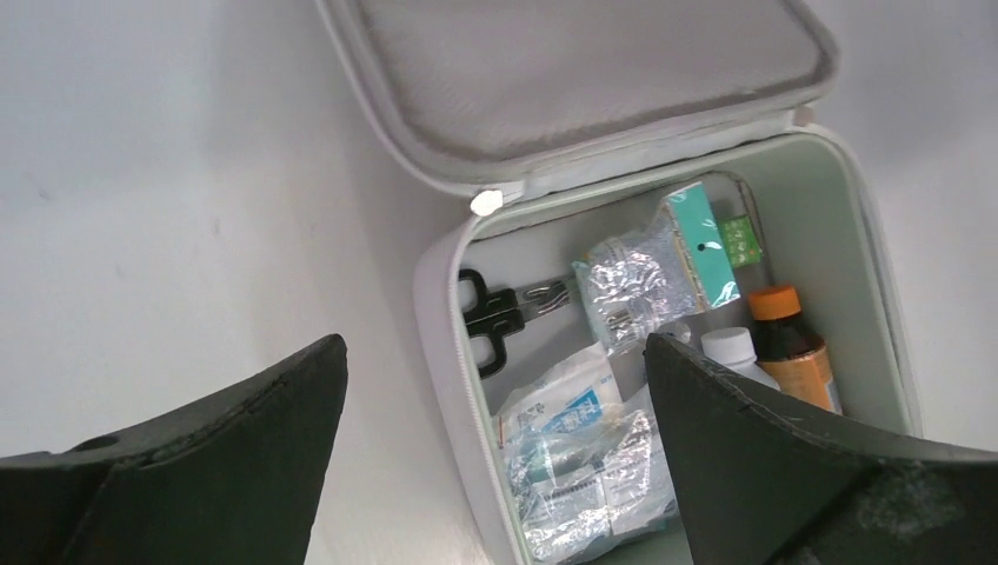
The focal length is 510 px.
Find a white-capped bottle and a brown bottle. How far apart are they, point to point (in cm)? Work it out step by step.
White-capped bottle: at (729, 347), depth: about 30.6 cm
Brown bottle: at (791, 350), depth: about 31.5 cm
Difference in the image plane: about 4.3 cm
Depth difference = 31.5 - 30.6 = 0.9 cm
Distance = sqrt(difference in the image plane^2 + depth difference^2) = sqrt(4.3^2 + 0.9^2) = 4.4 cm
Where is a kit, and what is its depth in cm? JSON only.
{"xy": [584, 112], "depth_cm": 22.1}
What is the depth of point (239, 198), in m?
0.26
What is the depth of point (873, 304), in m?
0.29
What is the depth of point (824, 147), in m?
0.28
